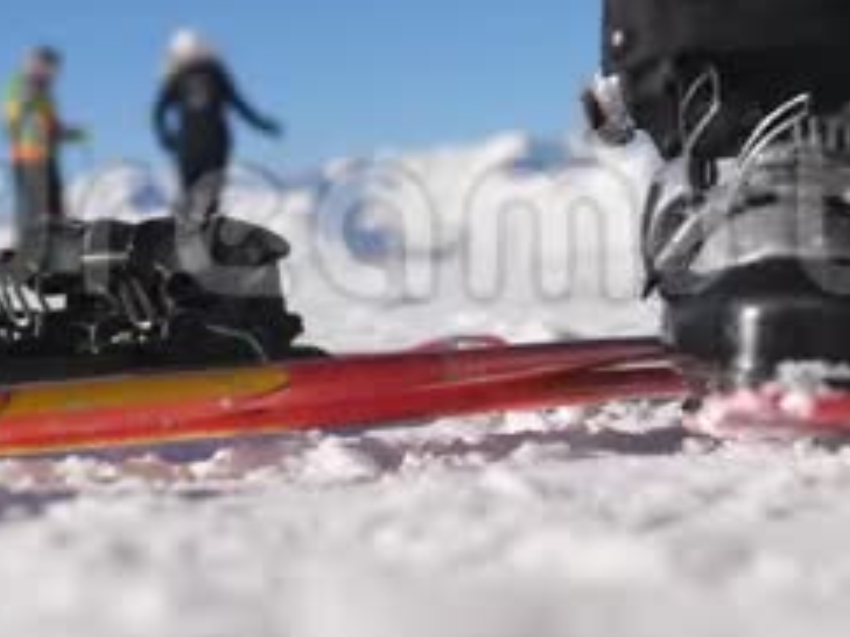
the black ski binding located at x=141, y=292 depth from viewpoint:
96.1 cm
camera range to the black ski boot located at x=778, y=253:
81.0 cm
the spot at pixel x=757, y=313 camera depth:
77.9 cm
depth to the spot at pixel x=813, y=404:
76.1 cm
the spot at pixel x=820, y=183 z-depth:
84.9 cm
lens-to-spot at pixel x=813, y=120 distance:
86.7 cm
